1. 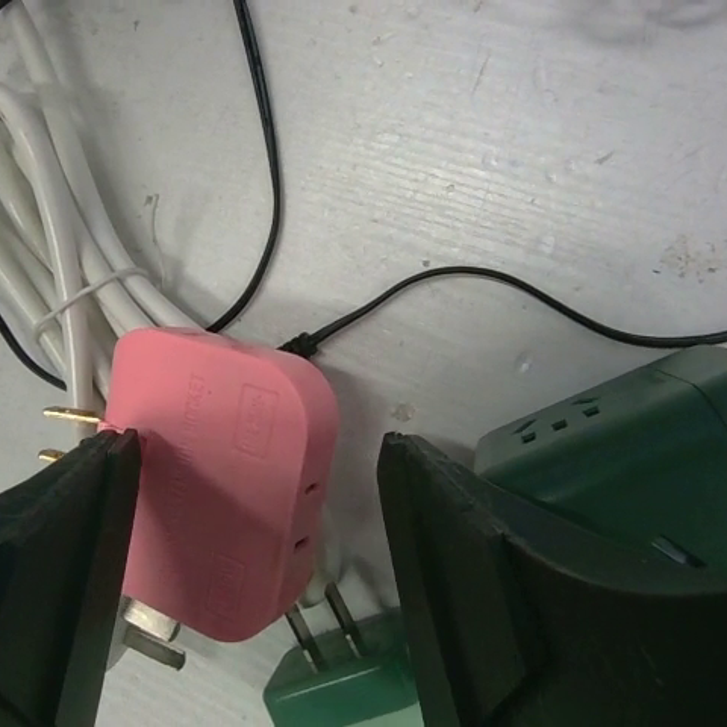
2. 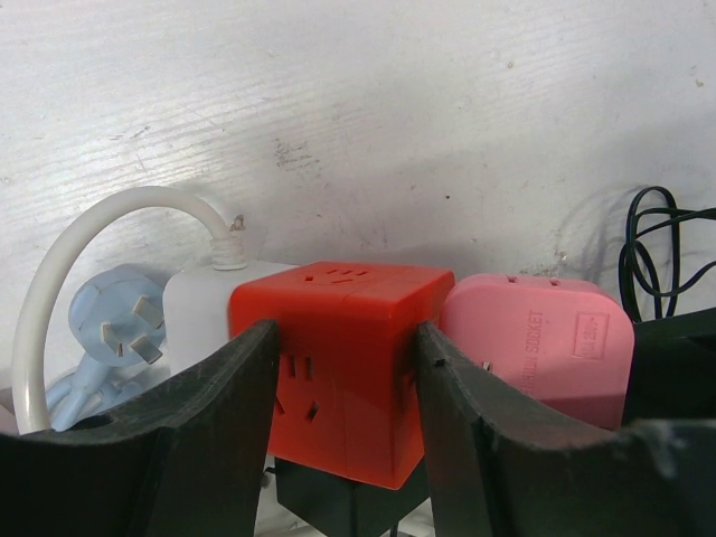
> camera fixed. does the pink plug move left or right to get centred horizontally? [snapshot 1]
Right
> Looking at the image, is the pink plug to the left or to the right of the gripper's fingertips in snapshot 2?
Right
